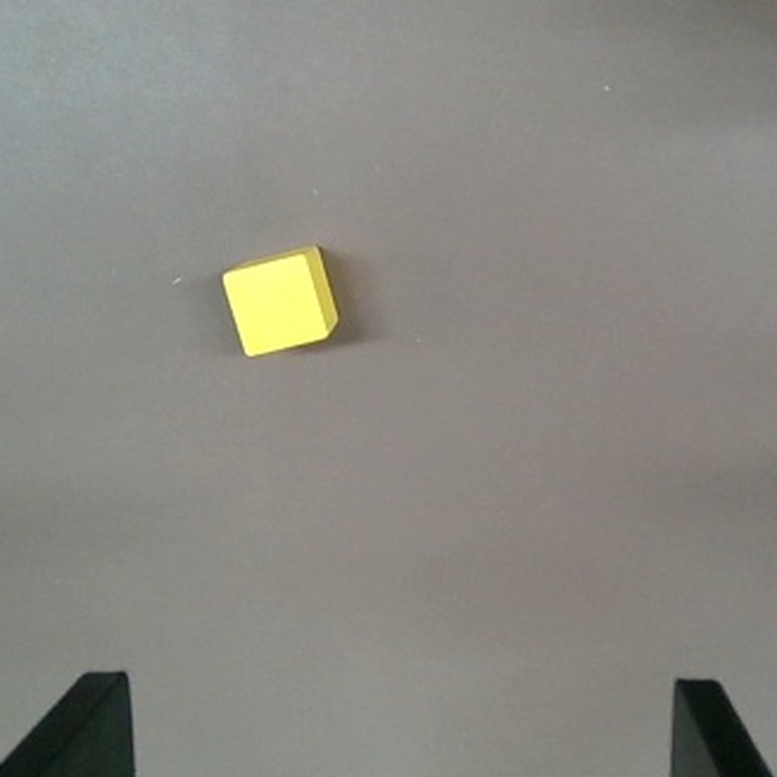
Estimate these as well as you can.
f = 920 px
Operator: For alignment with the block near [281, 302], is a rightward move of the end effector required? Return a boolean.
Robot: False
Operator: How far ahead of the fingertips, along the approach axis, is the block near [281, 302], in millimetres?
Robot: 361mm.
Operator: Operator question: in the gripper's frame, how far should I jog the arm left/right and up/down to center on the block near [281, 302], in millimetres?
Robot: Left 92mm, then up 54mm.
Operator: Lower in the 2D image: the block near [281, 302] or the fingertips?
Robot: The fingertips.
